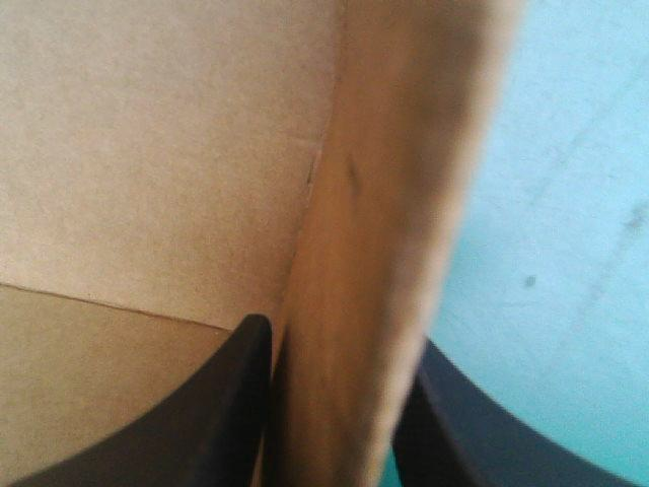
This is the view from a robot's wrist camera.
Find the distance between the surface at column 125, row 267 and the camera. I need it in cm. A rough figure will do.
17 centimetres or so.

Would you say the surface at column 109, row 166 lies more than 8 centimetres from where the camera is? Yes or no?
yes

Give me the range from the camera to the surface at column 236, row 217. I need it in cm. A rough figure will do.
Looks like 16 centimetres.

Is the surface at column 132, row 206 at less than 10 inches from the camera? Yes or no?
yes

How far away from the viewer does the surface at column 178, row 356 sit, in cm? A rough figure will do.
Somewhere near 17 centimetres.

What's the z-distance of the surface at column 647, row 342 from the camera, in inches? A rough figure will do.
6 inches from the camera.

